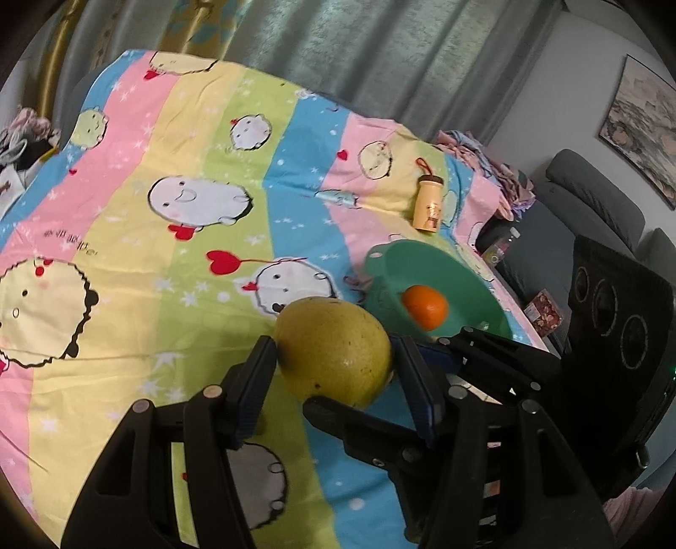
Along the camera's viewing axis, the point at (517,344) is 13.6 centimeters out.
The distance between the camera and the point at (368,322) comes out to 11.7 centimeters.
From the point at (233,86) to the point at (481,202) it is 74.9 centimeters.
From the viewpoint of this photo, the point at (481,202) is 71.3 centimeters away.
Depth-wise, of the point at (336,153) and the point at (475,189), the nearer is the point at (336,153).
distance from the point at (517,344) to the point at (368,322) is roughly 10.7 centimeters
The camera sees the point at (474,320) at a depth of 35.0 centimeters.
